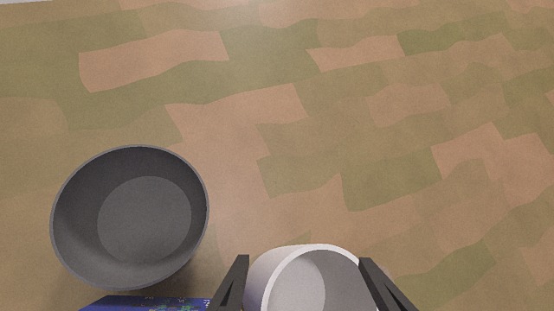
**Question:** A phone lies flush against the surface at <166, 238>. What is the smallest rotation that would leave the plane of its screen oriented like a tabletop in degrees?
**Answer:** 0

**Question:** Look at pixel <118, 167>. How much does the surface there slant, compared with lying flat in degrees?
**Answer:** 73

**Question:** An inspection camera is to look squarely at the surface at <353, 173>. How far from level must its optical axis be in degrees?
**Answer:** 90

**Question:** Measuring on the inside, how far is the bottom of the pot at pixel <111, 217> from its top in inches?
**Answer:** 1.8

